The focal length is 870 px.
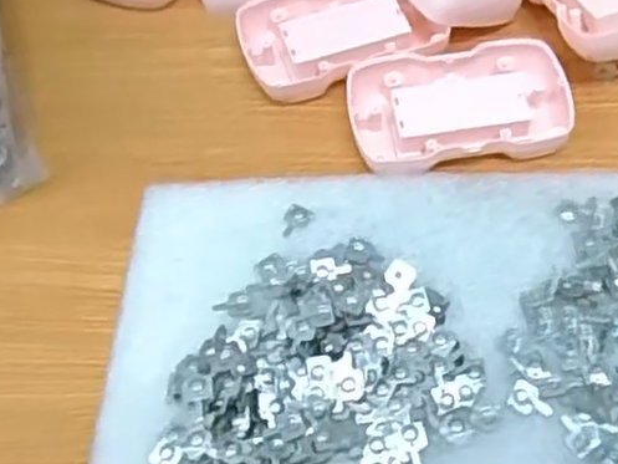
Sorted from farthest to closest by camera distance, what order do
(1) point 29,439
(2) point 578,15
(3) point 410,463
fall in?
(2) point 578,15, (1) point 29,439, (3) point 410,463

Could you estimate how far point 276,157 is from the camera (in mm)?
358

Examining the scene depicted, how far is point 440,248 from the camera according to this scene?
32.2 cm

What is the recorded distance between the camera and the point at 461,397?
28.7 centimetres

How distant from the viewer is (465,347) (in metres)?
0.296

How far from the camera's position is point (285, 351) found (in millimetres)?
299

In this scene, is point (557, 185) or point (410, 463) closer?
point (410, 463)

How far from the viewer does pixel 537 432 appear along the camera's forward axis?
28.0 centimetres

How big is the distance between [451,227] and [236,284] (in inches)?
3.27

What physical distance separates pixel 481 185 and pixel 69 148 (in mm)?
167

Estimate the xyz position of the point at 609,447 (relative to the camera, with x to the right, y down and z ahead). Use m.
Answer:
(0.096, 0.069, 0.273)

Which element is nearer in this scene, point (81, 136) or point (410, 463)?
point (410, 463)

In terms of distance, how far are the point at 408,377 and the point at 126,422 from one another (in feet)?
0.308

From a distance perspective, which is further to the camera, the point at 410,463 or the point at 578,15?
the point at 578,15

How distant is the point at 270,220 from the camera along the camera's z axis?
0.332m

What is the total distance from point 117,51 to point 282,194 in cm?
11.5

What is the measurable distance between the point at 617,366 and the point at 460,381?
53mm

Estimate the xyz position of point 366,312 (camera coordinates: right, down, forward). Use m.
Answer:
(0.020, 0.028, 0.301)

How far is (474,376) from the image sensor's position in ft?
0.953

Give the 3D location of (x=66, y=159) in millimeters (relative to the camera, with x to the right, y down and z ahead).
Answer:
(-97, -29, 361)

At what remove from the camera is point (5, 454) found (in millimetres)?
309

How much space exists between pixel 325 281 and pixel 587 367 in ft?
0.312

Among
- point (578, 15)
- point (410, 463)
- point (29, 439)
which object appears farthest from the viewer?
point (578, 15)
